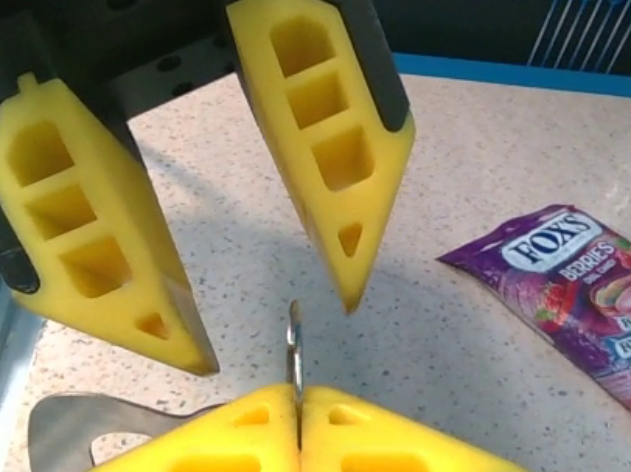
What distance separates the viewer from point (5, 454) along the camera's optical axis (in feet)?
0.913

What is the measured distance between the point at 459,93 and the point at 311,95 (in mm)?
557

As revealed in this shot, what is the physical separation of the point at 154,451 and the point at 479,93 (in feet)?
2.067

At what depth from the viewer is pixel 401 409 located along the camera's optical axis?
1.102 feet

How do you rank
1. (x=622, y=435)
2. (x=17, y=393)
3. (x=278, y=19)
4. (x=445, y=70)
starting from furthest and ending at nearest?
(x=445, y=70) → (x=622, y=435) → (x=17, y=393) → (x=278, y=19)

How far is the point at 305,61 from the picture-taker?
0.123 metres

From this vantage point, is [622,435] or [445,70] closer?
[622,435]

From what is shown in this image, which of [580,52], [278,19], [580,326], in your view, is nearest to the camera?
[278,19]

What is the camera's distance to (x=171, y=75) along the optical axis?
6.05 inches

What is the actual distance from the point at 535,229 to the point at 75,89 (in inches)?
15.03

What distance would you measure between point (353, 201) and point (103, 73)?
0.072 metres

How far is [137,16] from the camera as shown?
130 mm

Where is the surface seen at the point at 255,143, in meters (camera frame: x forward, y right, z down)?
(0.501, -0.050, -0.077)

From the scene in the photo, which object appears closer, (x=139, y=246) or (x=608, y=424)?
(x=139, y=246)

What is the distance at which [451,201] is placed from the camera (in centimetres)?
48.9

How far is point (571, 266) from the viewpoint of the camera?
415 mm

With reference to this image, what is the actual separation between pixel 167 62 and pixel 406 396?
0.816ft

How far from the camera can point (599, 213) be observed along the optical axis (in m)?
0.514

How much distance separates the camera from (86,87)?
0.455 ft

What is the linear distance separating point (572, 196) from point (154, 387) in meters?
0.384

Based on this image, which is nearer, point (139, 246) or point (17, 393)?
point (139, 246)

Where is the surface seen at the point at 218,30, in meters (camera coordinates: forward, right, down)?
(0.147, -0.024, -0.051)

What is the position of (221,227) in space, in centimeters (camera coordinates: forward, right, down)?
(41.7, -6.5, -0.6)
